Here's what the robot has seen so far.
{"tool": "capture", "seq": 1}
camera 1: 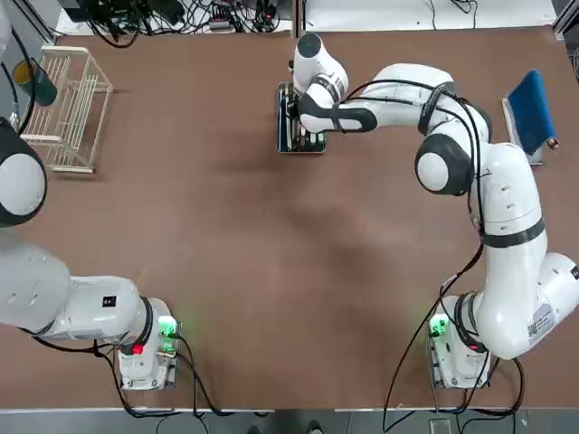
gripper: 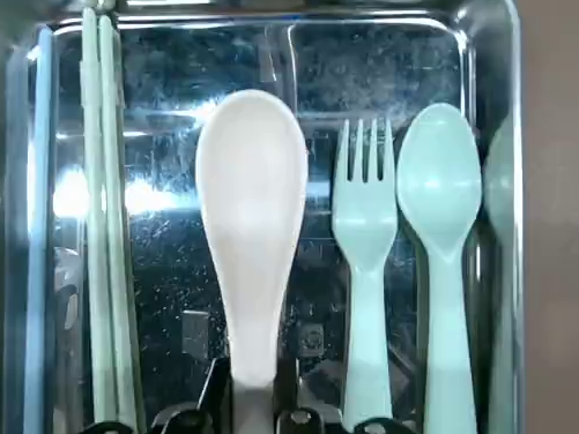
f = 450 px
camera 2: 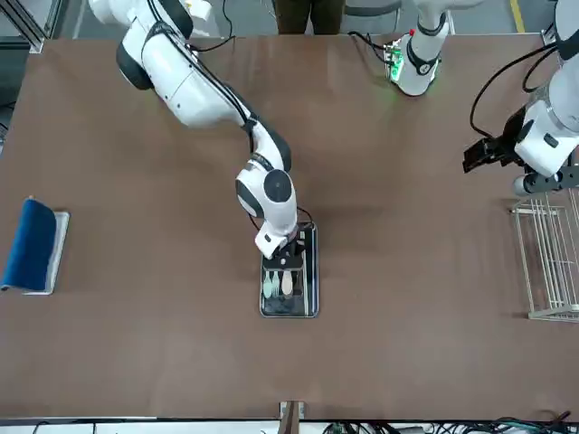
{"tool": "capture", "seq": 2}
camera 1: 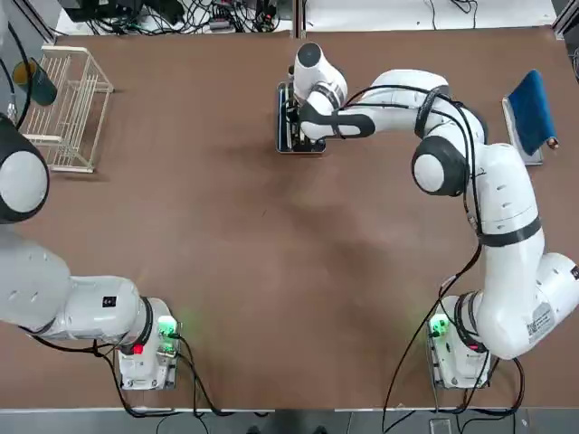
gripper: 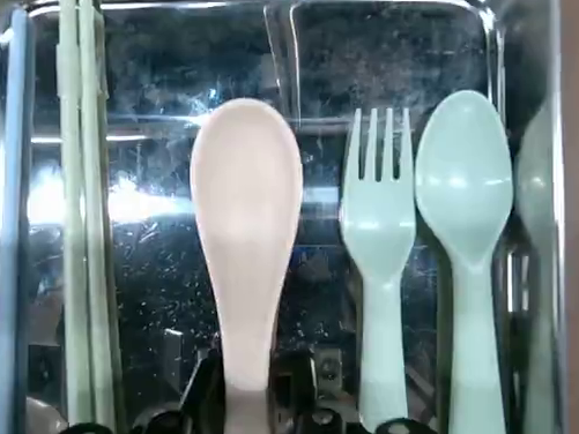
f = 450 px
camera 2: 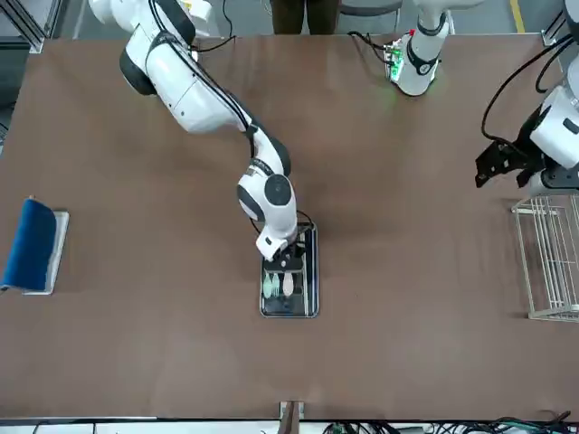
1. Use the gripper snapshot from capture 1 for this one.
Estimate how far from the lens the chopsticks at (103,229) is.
The estimated depth of the chopsticks at (103,229) from the camera is 18.3 centimetres.
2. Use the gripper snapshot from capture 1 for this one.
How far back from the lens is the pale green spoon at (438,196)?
By my estimate, the pale green spoon at (438,196) is 17.1 centimetres from the camera.
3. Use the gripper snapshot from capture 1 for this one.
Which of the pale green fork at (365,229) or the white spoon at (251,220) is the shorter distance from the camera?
Out of the pale green fork at (365,229) and the white spoon at (251,220), closest to the camera is the white spoon.
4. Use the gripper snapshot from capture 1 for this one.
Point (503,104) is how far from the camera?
Point (503,104) lies at roughly 16.7 centimetres from the camera.
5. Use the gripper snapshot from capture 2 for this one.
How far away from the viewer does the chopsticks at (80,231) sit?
By my estimate, the chopsticks at (80,231) are 16.1 centimetres from the camera.
